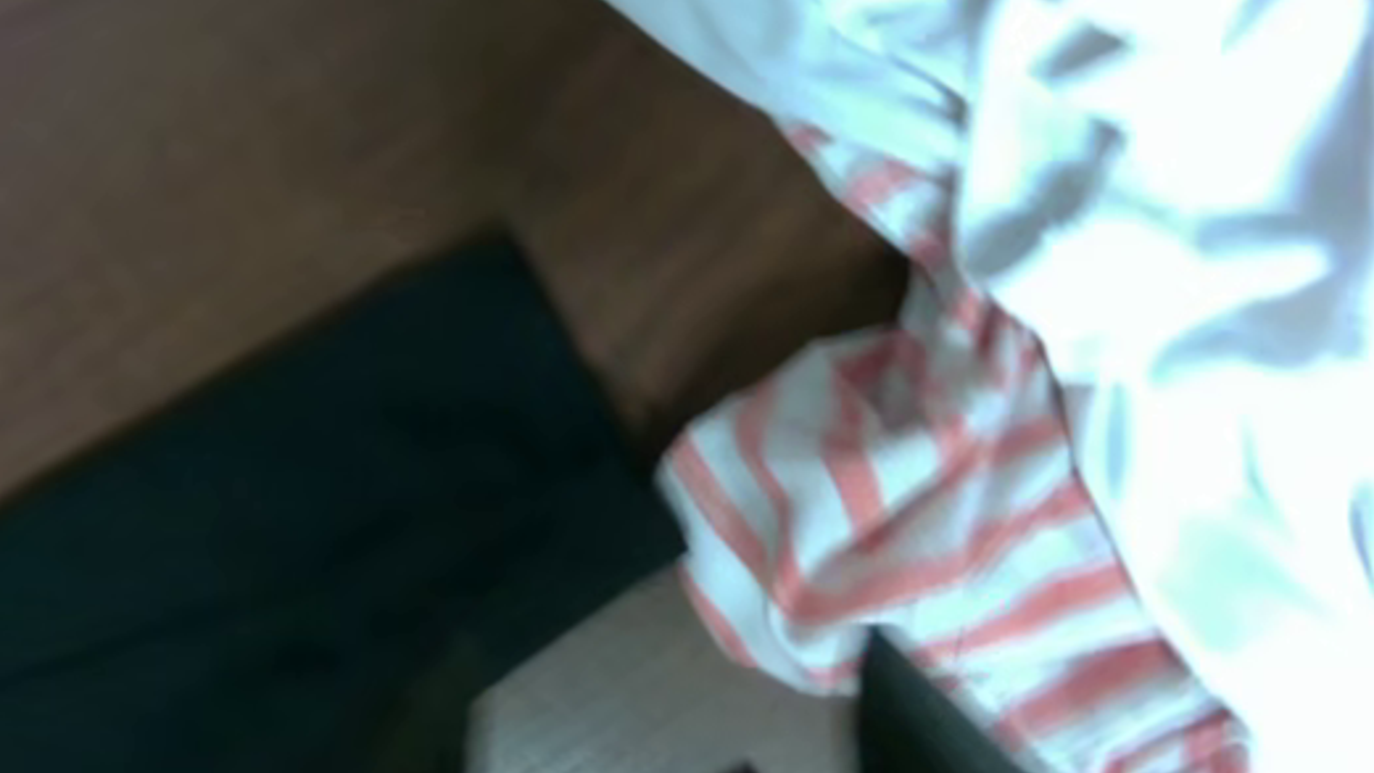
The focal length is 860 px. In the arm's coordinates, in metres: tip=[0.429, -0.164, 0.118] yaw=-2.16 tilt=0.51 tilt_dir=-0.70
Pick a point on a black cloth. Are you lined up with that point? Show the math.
Black cloth: pixel (172, 671)
Spot straight below the gripper: (635, 554)
Offset right in the image ~ -0.116 m
Offset up in the image ~ -0.030 m
Image right, in the arm's axes = (cos(yaw), sin(yaw)) = (cos(-2.16), sin(-2.16)) = (-0.556, -0.831)
Image up, in the arm's axes = (-sin(yaw), cos(yaw)) = (0.831, -0.556)
Move = offset right * image right + offset up * image up = -0.116 * (-0.556, -0.831) + (-0.030) * (0.831, -0.556) = (0.040, 0.113) m
Goal = tip + move = (0.429, -0.164) + (0.040, 0.113) = (0.469, -0.051) m
Length of the move = sqrt(0.040**2 + 0.113**2) = 0.120 m
Lined up (within 0.02 m)? 0.120 >= 0.02, so no
